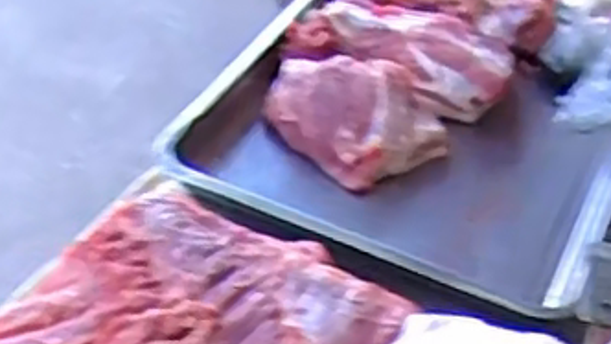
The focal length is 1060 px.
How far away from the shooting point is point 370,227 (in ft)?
2.971

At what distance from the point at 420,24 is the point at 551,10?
0.147 metres

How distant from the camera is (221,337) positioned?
75.5 centimetres

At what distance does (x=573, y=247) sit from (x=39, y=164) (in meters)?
1.342

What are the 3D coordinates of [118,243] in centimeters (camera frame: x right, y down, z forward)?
(-14.5, 5.6, 81.4)

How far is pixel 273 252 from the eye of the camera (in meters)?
0.844

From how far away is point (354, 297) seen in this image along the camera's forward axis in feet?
2.687

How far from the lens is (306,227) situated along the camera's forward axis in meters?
0.878

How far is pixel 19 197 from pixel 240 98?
1.076 m

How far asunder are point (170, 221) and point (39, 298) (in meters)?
0.123

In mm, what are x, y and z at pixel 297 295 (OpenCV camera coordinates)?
(-6, 95, 808)

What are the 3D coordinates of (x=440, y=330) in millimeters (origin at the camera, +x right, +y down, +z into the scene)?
(95, 112, 748)

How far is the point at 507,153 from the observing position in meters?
1.041

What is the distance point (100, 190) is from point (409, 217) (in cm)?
128.5

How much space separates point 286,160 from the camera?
97.8 cm

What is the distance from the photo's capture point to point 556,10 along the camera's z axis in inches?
45.87

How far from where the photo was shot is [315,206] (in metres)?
0.912
